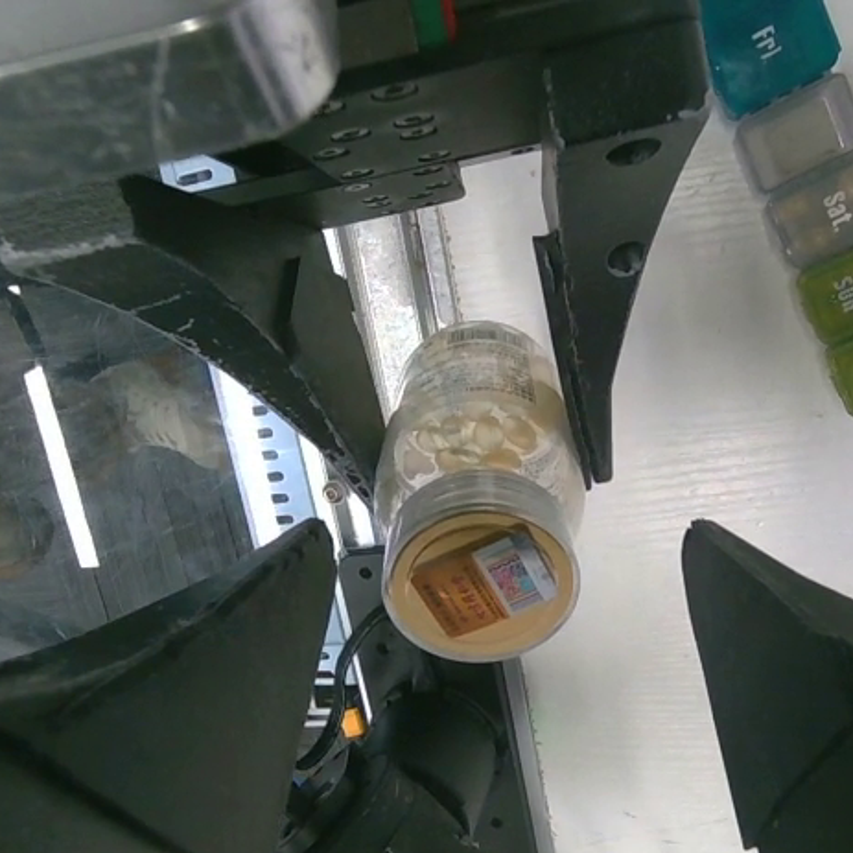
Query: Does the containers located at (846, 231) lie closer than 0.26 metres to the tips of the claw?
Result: Yes.
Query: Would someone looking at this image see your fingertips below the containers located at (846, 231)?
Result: Yes.
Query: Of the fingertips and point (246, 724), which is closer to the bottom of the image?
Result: Point (246, 724).
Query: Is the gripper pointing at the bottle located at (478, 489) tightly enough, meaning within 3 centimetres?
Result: Yes.
